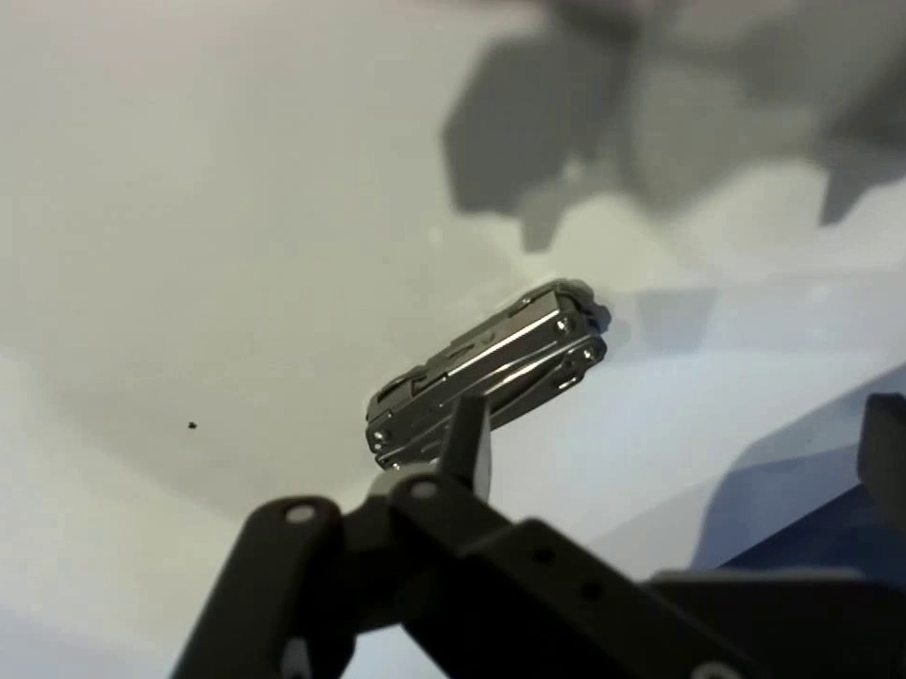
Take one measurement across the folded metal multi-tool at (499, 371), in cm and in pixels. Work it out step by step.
Actual span: about 9.7 cm
Edge pixels: (373, 453), (603, 305)
Span in pixels = sqrt((603 - 373)^2 + (453 - 305)^2) = 274 px
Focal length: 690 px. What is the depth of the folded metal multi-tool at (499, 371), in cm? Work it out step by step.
Distance = focal length * actual span / span in pixels = 690 * 9.7 / 274 = 24.4 cm
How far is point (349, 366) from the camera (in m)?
0.247
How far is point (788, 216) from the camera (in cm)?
23.0
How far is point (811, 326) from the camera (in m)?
0.268
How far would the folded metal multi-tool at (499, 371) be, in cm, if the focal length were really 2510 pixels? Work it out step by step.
Distance = focal length * actual span / span in pixels = 2510 * 9.7 / 274 = 88.9 cm
